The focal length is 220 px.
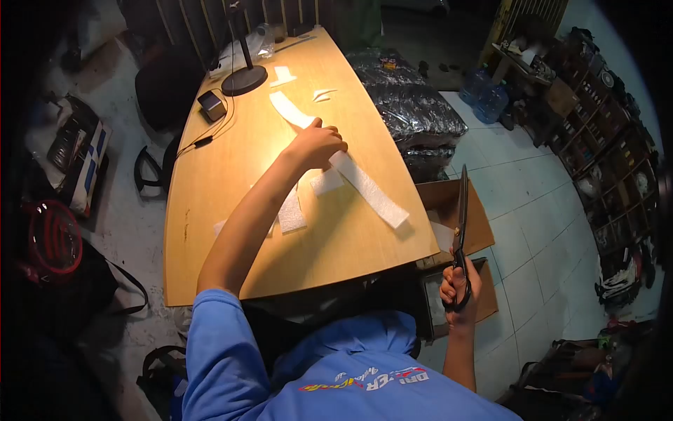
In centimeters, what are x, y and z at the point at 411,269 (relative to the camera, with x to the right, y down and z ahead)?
(25.4, 19.2, 73.4)

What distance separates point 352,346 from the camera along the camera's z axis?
1.261 feet

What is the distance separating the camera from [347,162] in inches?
17.52

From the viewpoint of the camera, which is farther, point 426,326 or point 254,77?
point 426,326

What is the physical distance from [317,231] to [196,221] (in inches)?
10.70

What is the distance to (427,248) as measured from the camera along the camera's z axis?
0.38m

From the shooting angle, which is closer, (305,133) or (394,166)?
(305,133)

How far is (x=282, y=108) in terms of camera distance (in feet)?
1.65

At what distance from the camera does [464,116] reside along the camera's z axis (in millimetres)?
1713

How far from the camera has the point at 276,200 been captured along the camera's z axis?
0.995 ft

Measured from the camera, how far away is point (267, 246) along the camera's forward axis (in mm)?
376

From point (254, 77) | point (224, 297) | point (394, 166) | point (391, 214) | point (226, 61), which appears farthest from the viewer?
point (226, 61)

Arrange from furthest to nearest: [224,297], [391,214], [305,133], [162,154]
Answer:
[162,154], [391,214], [305,133], [224,297]

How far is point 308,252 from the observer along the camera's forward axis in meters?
0.37

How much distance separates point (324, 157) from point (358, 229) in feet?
0.47

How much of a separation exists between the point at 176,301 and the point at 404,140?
829 millimetres

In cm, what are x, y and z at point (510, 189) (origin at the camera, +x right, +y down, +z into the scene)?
(148.7, -23.3, 145.8)

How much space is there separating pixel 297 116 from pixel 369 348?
55.1 centimetres

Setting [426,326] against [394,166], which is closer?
[394,166]

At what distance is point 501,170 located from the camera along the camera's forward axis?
151.9cm

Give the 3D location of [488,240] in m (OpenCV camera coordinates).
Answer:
(0.671, 0.112, 0.816)

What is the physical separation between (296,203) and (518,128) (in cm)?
269.0

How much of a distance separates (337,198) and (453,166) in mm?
1390
